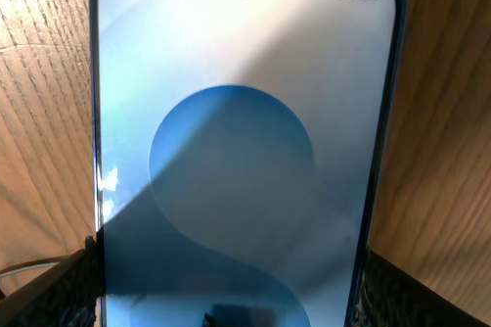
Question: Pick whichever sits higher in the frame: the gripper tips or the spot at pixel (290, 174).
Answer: The spot at pixel (290, 174).

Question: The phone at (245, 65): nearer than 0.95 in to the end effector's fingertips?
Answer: No.

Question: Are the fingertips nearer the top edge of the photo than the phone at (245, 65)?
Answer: No.

